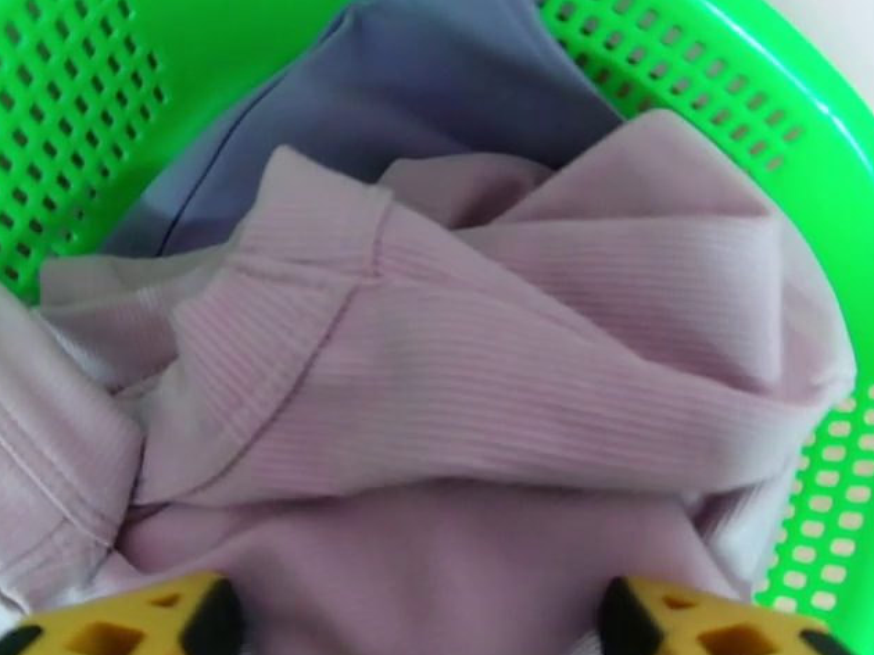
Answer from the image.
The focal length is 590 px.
Q1. lateral delta fingertips to the lilac shirt near x=476, y=346
A1. right by 7 millimetres

Q2. lateral offset of the green basket near x=18, y=96 from the gripper fingers?
A2. left by 92 millimetres

Q3. wrist camera: gripper needs up or down to point at the lilac shirt near x=476, y=346?
A3. up

Q4. How far forward of the tool tip is the lilac shirt near x=476, y=346, along the tool axis?
A4. 14 millimetres

